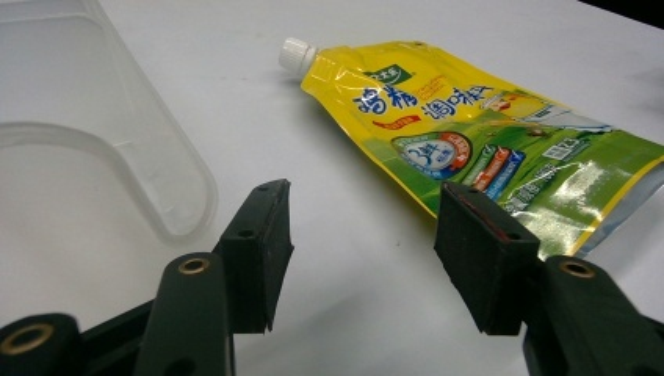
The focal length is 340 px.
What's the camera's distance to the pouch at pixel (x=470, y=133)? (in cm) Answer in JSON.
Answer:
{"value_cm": 17.7}
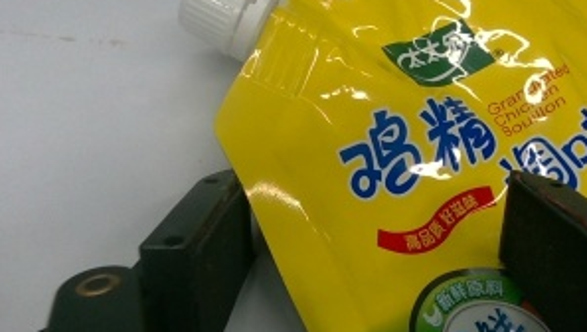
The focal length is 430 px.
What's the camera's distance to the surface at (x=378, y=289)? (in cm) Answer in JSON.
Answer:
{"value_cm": 9.0}
